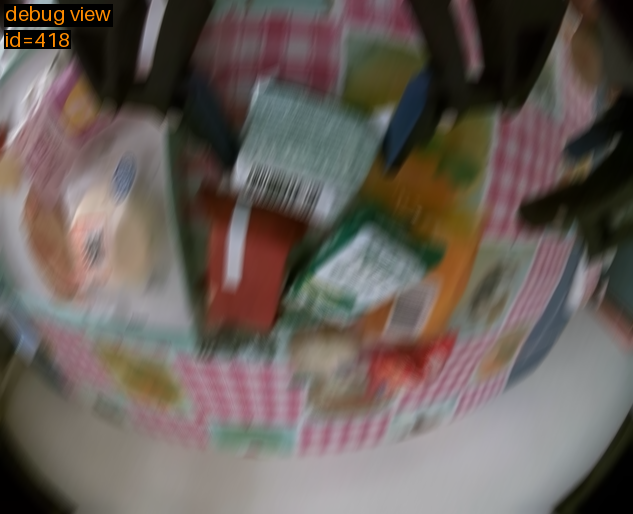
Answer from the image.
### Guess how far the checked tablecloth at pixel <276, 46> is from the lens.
0.097 m

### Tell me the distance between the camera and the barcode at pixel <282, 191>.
0.102 m

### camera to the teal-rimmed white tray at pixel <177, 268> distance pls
0.108 m

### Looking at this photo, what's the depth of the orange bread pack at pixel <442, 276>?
0.121 m

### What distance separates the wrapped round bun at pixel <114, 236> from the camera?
0.082 m

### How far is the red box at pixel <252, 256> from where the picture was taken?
0.113 m

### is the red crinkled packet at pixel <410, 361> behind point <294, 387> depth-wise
nope

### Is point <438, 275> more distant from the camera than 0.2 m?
nope

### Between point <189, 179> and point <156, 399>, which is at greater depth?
point <156, 399>

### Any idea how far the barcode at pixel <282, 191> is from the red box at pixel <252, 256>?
0.034 m

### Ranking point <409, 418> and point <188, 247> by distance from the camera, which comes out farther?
point <409, 418>

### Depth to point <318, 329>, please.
0.156 m

